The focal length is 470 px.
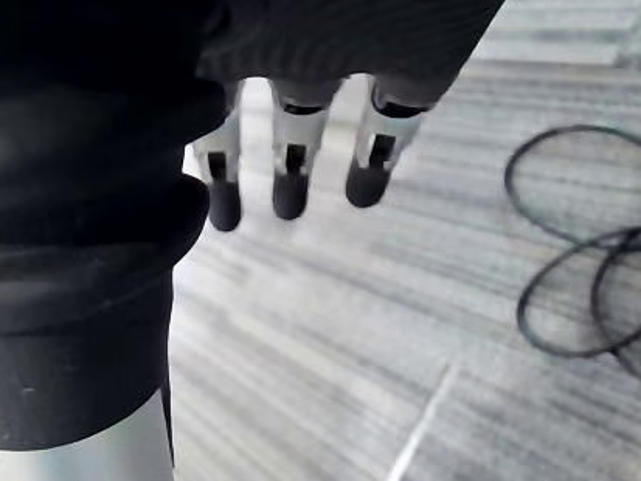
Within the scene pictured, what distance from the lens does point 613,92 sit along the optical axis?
486 millimetres

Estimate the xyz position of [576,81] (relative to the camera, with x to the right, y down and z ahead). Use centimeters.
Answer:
(26.1, -16.3, 50.9)

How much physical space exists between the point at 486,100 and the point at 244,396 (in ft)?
1.474

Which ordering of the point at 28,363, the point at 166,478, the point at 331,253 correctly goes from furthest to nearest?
the point at 331,253 → the point at 166,478 → the point at 28,363

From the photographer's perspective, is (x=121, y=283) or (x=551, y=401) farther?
(x=551, y=401)

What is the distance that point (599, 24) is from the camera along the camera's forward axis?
0.517 m

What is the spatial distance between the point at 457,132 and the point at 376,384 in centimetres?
29.8

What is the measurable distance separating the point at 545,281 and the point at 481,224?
85 millimetres

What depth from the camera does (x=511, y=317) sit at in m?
0.451

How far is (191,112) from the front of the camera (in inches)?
2.40

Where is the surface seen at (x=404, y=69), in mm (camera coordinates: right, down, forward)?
(17, -36, 102)

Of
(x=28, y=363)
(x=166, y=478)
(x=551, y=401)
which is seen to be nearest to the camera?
(x=28, y=363)

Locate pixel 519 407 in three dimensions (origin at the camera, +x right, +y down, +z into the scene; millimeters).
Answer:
(173, 146, 420)

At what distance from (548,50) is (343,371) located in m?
0.414

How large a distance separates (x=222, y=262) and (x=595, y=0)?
0.538m

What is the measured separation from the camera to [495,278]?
1.544ft

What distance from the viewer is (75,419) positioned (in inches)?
2.50

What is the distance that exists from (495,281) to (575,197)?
0.107 metres

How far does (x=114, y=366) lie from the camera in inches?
2.55

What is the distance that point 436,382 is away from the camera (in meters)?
0.459

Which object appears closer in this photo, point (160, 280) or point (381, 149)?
point (160, 280)

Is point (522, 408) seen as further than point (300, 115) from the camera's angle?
Yes

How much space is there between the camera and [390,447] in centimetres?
45.5
